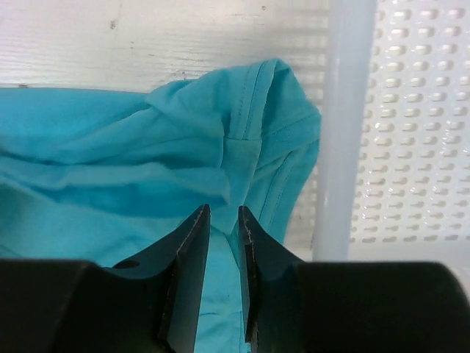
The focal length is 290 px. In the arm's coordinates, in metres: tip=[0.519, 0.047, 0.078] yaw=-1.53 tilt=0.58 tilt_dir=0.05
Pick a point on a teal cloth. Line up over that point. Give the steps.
Teal cloth: at (105, 169)
Where the gripper would land: (226, 187)
Gap right in the picture ≈ -0.081 m
Gap up in the picture ≈ 0.010 m
Picture right, in the arm's axes = (cos(yaw), sin(yaw)) = (cos(-1.53), sin(-1.53)) = (0.041, -0.999)
Picture up, in the arm's axes = (-sin(yaw), cos(yaw)) = (0.999, 0.041)
Move = gap right · picture right + gap up · picture up = -0.081 · (0.041, -0.999) + 0.010 · (0.999, 0.041) = (0.007, 0.081) m
New position = tip + move = (0.519, 0.047) + (0.007, 0.081) = (0.526, 0.128) m
Distance to move = √(0.007² + 0.081²) = 0.081 m
Lined up to begin with (within 0.02 m)? 0.081 ≥ 0.02, so no
